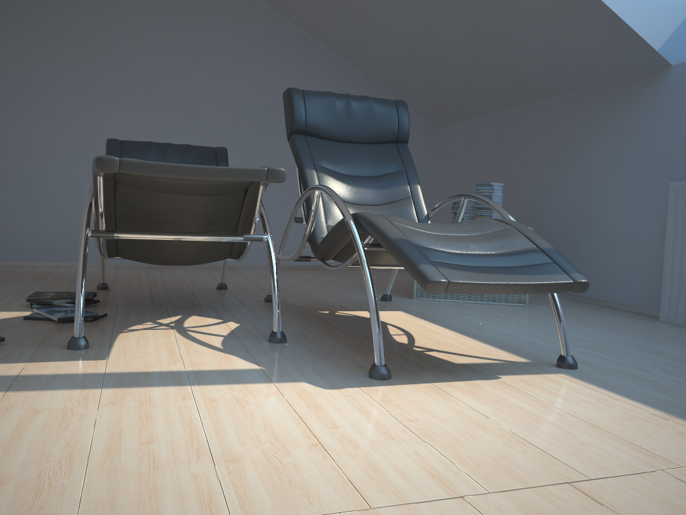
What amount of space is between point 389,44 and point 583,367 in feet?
11.9

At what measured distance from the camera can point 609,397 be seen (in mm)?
1848

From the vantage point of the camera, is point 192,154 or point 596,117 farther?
point 596,117

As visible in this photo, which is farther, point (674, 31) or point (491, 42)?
point (491, 42)

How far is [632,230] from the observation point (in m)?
3.79

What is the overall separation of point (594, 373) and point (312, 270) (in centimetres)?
383

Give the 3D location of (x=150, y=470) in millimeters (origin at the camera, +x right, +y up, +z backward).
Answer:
(-390, -431, -1204)

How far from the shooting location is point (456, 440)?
4.70 feet

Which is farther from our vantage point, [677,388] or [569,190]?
[569,190]

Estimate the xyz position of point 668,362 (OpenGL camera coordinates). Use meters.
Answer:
(1.30, -0.42, -2.38)

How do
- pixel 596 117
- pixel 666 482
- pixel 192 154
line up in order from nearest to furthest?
pixel 666 482, pixel 192 154, pixel 596 117

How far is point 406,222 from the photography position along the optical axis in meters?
2.27

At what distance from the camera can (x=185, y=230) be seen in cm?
275

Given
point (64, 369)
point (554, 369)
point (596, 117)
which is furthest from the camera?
point (596, 117)

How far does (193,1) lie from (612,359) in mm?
4696

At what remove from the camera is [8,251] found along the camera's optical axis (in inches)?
198

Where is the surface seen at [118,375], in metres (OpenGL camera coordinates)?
(-0.71, -0.37, -1.88)

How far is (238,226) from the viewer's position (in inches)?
113

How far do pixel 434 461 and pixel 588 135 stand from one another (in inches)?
137

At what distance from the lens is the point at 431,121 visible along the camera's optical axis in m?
6.17

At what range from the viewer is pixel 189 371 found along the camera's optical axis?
196 centimetres

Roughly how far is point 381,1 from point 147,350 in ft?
11.1

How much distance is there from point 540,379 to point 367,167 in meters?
1.68
